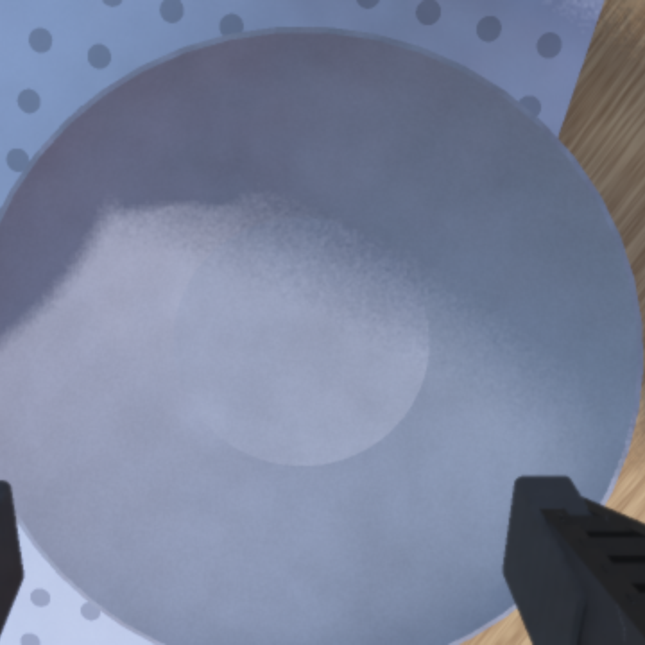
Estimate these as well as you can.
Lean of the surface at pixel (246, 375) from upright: 90°
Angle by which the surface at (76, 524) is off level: 46°
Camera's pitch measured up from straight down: 12°
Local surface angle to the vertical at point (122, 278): 56°
